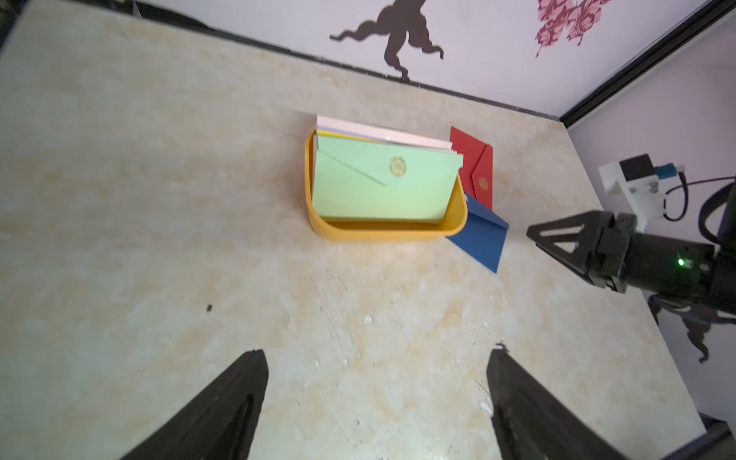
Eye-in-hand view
**Question:** Please report the distance between the lens and the light green envelope. Give it in inches.
**Answer:** 14.1in

